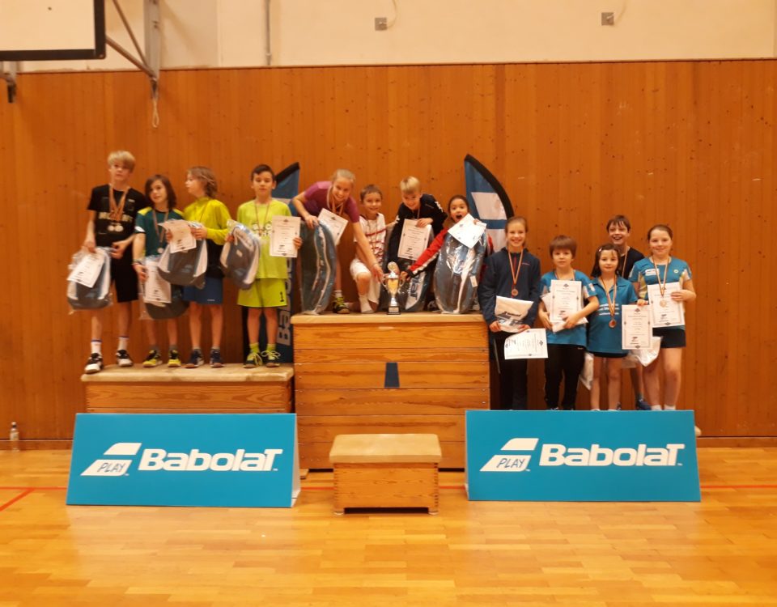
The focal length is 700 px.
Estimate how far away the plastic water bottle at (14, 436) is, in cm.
503.1
